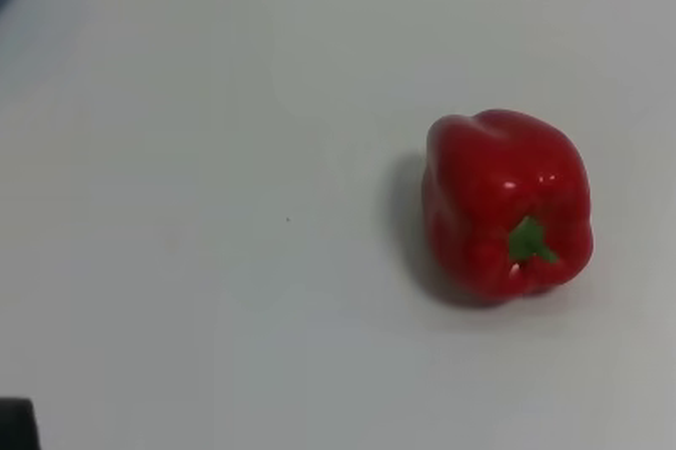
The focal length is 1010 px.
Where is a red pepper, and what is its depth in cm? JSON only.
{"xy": [506, 196], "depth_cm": 41.9}
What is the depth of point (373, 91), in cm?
53.8
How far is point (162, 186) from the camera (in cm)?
49.3
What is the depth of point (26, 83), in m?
0.54
